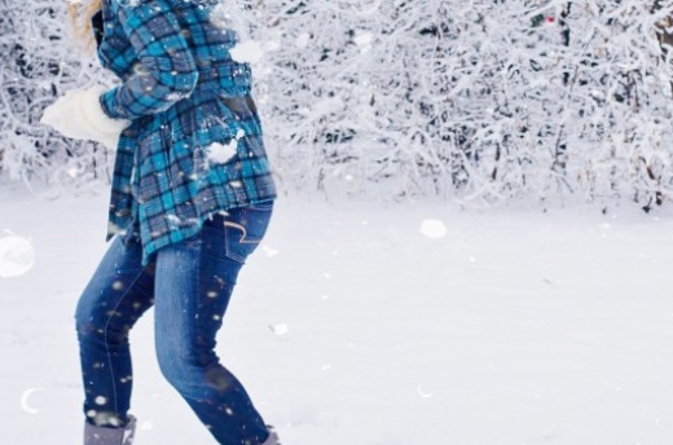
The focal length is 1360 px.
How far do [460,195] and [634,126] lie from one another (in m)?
1.49

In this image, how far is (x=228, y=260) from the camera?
3.58 m

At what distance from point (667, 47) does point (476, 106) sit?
1434mm

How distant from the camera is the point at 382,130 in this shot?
9.79 meters

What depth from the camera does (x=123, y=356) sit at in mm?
3857

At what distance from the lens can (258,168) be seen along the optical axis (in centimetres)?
360

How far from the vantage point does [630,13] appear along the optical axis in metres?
9.08

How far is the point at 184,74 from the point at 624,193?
702cm

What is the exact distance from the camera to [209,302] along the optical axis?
355 centimetres

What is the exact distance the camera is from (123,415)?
3875 mm

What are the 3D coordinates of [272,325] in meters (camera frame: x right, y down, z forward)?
(-0.29, 0.47, 6.22)

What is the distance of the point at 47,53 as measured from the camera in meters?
10.5

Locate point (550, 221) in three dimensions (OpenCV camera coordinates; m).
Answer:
(1.46, 0.00, 9.19)

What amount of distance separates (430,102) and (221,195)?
6.40 metres

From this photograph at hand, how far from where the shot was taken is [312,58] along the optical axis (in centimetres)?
1009

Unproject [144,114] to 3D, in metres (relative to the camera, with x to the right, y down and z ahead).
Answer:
(-0.50, -0.28, 3.56)
